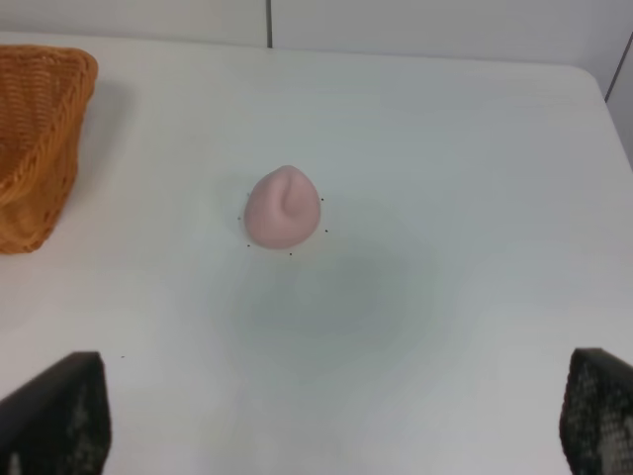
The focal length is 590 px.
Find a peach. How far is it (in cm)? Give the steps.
Pixel: (283, 208)
Endpoints: (247, 233), (315, 188)
Span in pixels = √((315 − 247)² + (233 − 188)²) = 82 px
Physical span ≈ 6.6 cm
Distance from the camera = focal length × physical span / span in pixels = 590 × 6.6 / 82 = 47.5 cm
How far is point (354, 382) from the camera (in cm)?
40.2
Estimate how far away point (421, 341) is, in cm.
42.0
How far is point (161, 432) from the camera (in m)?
0.39
